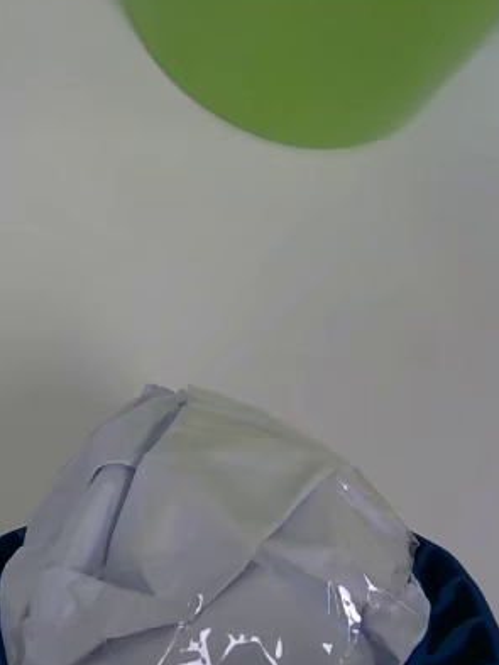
distance the spot at x=466, y=476 and the spot at x=416, y=280
a: 8 cm
b: 71 cm
c: 34 cm
d: 16 cm

a

Checking: how far is the spot at x=93, y=510 from my camera right now?
a: 56 cm
b: 9 cm
c: 17 cm
d: 31 cm

b

Checking: how far is the spot at x=398, y=613 from my camera right now?
a: 1 cm
b: 4 cm
c: 2 cm
d: 9 cm

d

the spot at x=354, y=82 or the spot at x=117, y=574 nearer to camera
a: the spot at x=117, y=574
b: the spot at x=354, y=82

a

How far is the spot at x=416, y=280 from where the picture was taken?
a: 27 cm
b: 58 cm
c: 39 cm
d: 18 cm

a

how far between the spot at x=73, y=288 and the spot at x=117, y=574
a: 5 cm
b: 7 cm
c: 15 cm
d: 10 cm

c

For this image, determine the depth of the spot at x=466, y=476.
a: 24 cm
b: 4 cm
c: 7 cm
d: 13 cm

a

What is the direct line distance between the spot at x=93, y=510 and the spot at x=398, y=613?
a: 2 cm
b: 4 cm
c: 8 cm
d: 15 cm

b

